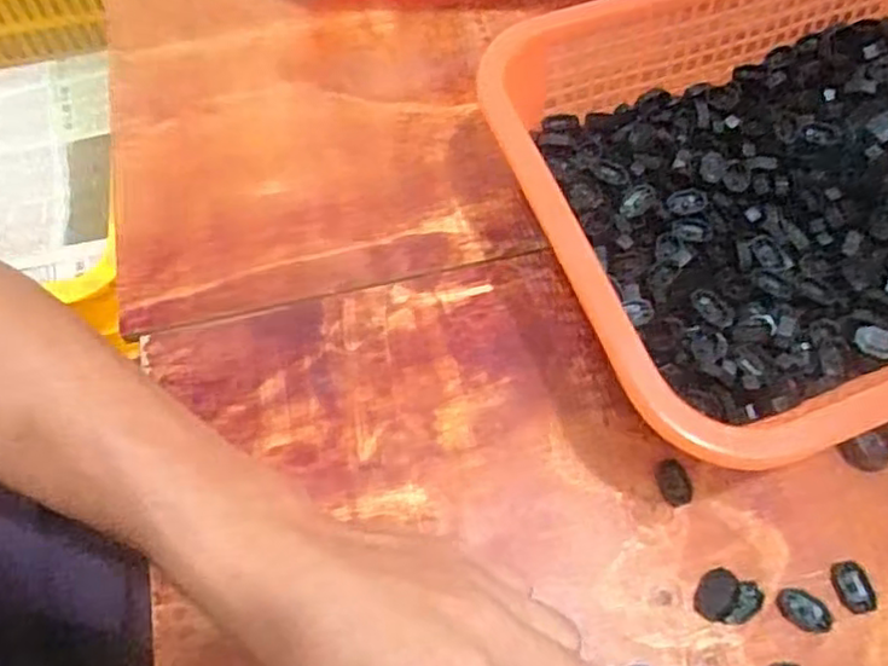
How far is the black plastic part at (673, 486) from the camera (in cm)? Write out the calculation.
Edges: (665, 458), (682, 506)
Physical size: about 2.5 cm
Apparent size = sqrt((682 - 665)^2 + (506 - 458)^2) = 51 px
Focal length: about 770 px
Depth = focal length * physical size / apparent size = 770 * 2.5 / 51 = 37.7 cm
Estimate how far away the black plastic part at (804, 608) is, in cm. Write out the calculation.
Edges: (779, 592), (830, 629)
Physical size: about 2.9 cm
Apparent size = sqrt((830 - 779)^2 + (629 - 592)^2) = 63 px
Depth = focal length * physical size / apparent size = 770 * 2.9 / 63 = 35.4 cm
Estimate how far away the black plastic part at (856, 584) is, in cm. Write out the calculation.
Edges: (841, 562), (865, 614)
Physical size: about 2.6 cm
Apparent size = sqrt((865 - 841)^2 + (614 - 562)^2) = 57 px
Depth = focal length * physical size / apparent size = 770 * 2.6 / 57 = 35.1 cm
